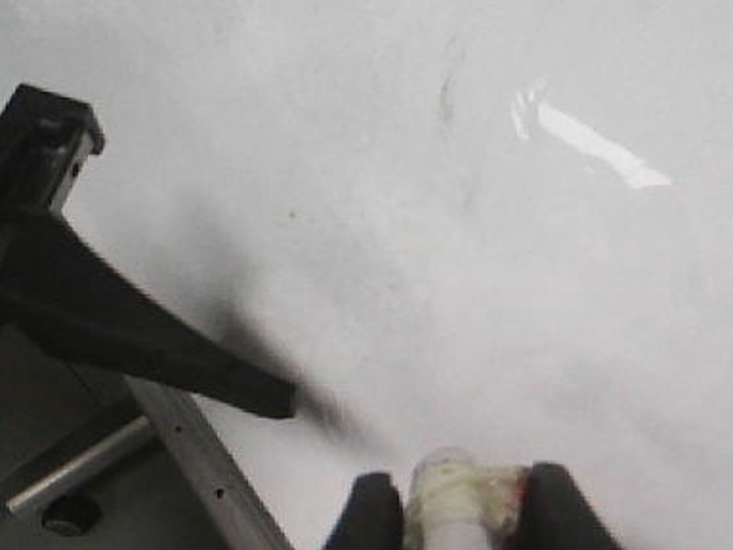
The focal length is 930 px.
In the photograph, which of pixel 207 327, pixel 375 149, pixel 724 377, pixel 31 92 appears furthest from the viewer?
pixel 207 327

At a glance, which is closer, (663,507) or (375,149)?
(663,507)

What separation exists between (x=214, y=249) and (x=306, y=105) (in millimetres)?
67

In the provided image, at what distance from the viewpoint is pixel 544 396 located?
23.0cm

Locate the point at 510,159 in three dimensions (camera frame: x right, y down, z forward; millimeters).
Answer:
(38, -30, 243)

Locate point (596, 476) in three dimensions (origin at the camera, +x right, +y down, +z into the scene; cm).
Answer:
(5.5, 4.8, 21.8)

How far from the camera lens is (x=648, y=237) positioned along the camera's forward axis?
21.1 centimetres

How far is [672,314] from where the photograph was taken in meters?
0.20

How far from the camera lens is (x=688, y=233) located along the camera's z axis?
204 millimetres

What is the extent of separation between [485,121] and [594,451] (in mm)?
92

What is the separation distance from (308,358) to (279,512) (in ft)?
0.17

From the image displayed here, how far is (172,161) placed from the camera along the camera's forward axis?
1.205ft

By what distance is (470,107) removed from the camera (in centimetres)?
25.4

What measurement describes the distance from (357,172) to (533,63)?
0.228 ft

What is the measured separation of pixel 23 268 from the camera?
20.6 cm

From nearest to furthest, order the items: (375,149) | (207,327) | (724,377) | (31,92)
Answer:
(724,377), (31,92), (375,149), (207,327)

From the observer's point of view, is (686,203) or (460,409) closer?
(686,203)

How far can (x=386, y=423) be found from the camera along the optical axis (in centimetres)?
26.8

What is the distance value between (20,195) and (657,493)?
15.8cm

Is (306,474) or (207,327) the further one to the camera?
(207,327)

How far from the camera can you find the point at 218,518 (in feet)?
1.04

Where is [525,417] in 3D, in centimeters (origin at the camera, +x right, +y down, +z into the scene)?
(4.0, 3.6, 23.4)

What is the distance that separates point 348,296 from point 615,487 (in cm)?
10.4
